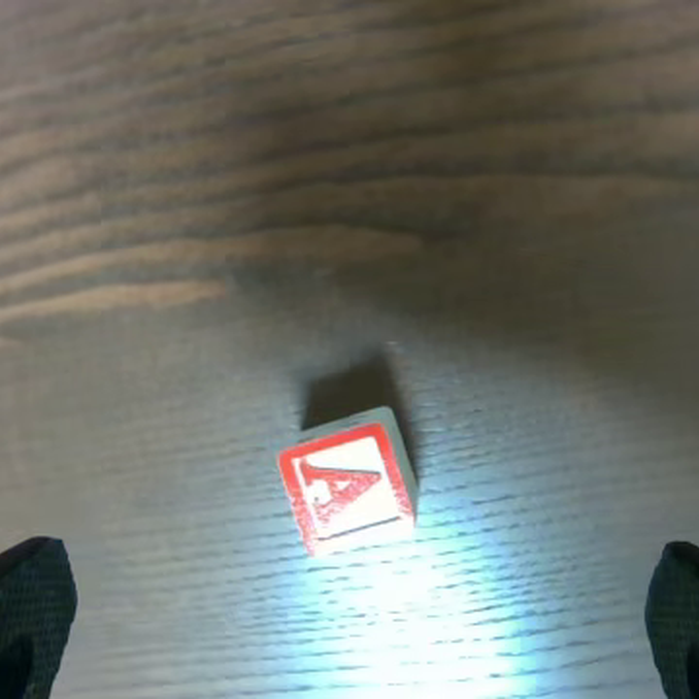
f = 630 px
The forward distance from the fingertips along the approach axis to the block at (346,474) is 6.2 cm.
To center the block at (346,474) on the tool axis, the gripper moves 0.1 cm left and 2.8 cm down.
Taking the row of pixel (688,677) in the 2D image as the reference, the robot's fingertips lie above it.
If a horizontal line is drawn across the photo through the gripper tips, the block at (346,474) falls above it.
